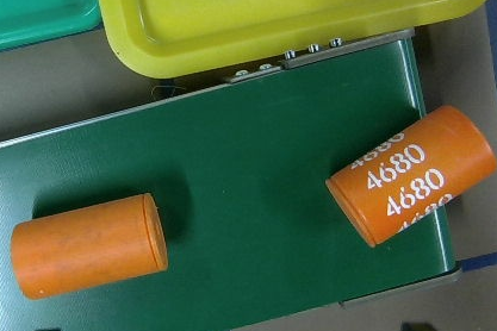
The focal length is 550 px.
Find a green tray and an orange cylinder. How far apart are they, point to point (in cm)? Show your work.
Green tray: pixel (234, 160), depth ≈ 33.9 cm
Orange cylinder: pixel (435, 160), depth ≈ 31.8 cm
Gap in the image plane ≈ 11.4 cm
Depth gap = 33.9 - 31.8 = 2.1 cm
Distance = √(gap in the image plane² + depth gap²) = √(11.4² + 2.1²) = 11.6 cm
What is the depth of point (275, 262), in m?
0.348
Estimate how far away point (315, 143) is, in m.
0.338
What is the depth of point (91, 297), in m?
0.352
